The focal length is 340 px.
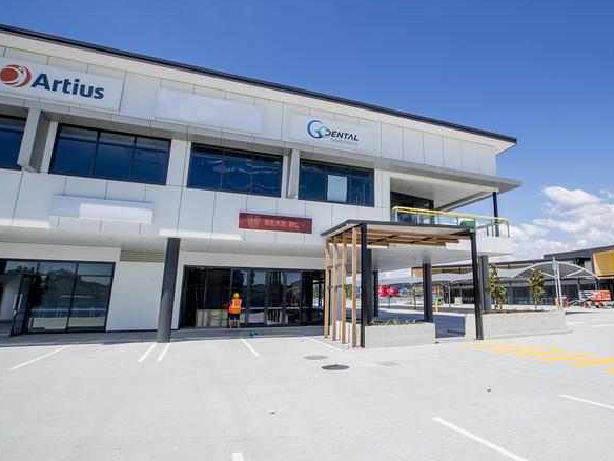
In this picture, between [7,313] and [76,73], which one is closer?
[76,73]

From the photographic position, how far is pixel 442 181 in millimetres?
19564

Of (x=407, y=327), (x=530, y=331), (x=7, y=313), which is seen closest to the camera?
(x=407, y=327)

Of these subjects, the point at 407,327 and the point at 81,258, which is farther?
the point at 81,258

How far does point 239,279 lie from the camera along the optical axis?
61.3ft

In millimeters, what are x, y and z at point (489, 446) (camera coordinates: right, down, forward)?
(2420, 2862, 4436)

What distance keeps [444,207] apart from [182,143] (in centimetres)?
1887

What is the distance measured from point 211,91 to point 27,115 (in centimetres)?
710

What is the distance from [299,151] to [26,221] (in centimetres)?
1080

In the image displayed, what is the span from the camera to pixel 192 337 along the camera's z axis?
51.5 feet

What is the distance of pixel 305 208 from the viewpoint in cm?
1579

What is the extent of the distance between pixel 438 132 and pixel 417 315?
59.5 ft

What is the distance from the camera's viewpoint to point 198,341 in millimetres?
14551

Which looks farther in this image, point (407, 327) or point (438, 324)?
point (438, 324)

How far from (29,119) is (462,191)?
21.7m

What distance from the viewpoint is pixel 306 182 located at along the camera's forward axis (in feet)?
54.8

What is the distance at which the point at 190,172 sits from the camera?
1506cm

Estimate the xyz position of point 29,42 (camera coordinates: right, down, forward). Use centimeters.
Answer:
(-1071, -727, 1359)

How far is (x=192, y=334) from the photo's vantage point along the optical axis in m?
16.7

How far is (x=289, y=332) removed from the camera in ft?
57.5

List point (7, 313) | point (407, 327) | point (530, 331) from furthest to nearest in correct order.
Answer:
point (7, 313), point (530, 331), point (407, 327)

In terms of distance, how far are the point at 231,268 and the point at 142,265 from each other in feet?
14.7

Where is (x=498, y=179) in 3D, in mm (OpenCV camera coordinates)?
(11246, -2989, 19530)
